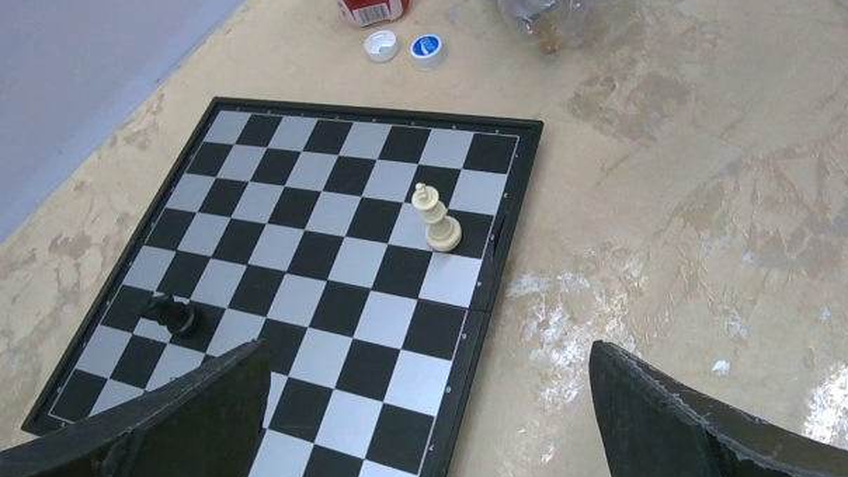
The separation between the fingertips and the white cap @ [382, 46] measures 435 millimetres.
